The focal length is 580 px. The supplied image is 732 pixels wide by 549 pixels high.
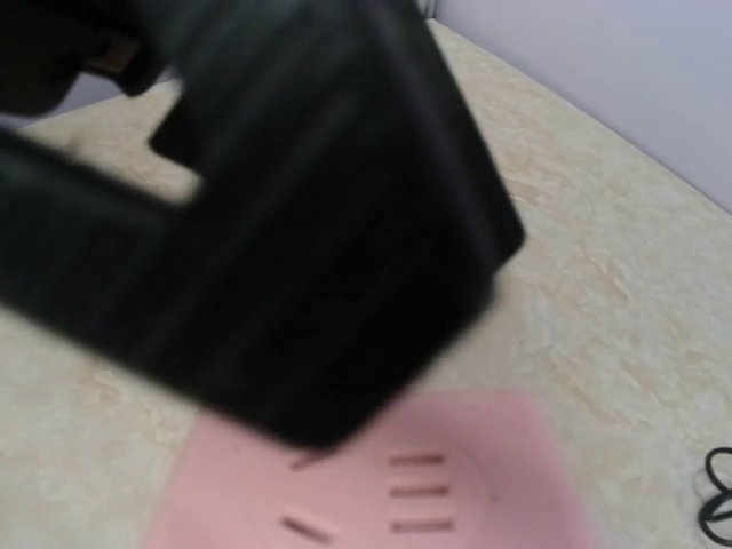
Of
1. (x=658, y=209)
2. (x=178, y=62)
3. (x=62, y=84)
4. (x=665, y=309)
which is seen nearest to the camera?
(x=178, y=62)

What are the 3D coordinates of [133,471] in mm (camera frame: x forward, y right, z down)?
(310, -129, 112)

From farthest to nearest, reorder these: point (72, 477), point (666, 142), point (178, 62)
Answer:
point (666, 142), point (72, 477), point (178, 62)

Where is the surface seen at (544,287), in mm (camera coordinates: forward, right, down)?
(447, 145, 10)

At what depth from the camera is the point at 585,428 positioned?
36.4 centimetres

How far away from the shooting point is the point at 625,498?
33.2 centimetres

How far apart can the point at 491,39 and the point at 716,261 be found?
413 mm

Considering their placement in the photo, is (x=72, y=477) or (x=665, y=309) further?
(x=665, y=309)

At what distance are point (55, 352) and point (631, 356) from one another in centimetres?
40.6

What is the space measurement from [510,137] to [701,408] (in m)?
0.329

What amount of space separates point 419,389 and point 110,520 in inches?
7.92

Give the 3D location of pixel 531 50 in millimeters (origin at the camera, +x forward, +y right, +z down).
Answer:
(687, 214, -280)

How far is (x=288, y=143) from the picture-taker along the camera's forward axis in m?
0.031

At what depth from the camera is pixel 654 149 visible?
60.5 centimetres

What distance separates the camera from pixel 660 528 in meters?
0.318

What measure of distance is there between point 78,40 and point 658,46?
2.032 ft

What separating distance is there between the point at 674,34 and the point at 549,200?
23.2cm

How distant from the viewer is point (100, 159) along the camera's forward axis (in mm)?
492

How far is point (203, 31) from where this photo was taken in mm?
30

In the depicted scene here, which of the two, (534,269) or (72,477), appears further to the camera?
(534,269)

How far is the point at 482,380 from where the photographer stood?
0.382 meters

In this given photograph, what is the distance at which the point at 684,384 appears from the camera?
39.6 centimetres

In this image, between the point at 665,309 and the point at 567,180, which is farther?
the point at 567,180
